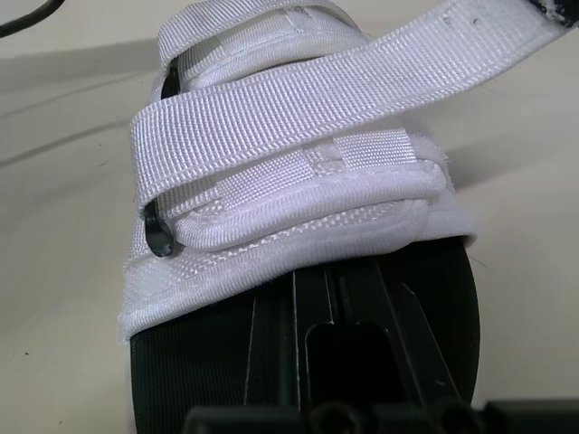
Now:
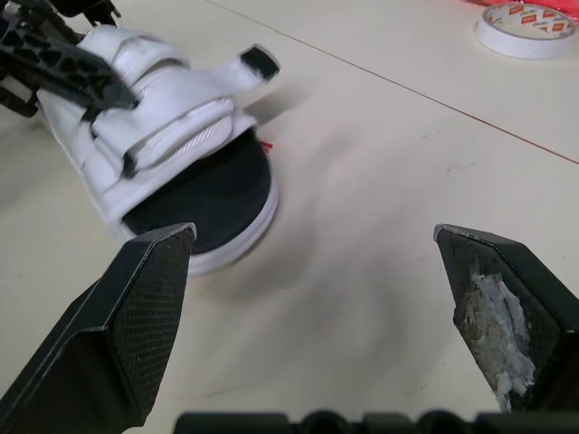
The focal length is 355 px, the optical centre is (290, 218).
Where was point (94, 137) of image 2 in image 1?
moved
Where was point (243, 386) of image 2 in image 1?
out of view
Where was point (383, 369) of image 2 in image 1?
out of view
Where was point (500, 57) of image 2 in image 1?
out of view
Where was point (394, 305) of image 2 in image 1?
out of view
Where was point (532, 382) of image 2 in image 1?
on the gripper
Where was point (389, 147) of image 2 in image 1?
out of view
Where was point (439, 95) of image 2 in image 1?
out of view
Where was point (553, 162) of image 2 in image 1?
out of view
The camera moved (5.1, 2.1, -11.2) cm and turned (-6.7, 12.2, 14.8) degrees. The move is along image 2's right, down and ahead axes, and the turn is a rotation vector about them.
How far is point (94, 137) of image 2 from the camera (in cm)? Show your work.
In image 1: it moved, so can't triangulate
Depth: about 17.7 cm
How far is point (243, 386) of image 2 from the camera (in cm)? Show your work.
In image 1: out of view, so can't triangulate
Depth: about 15.4 cm
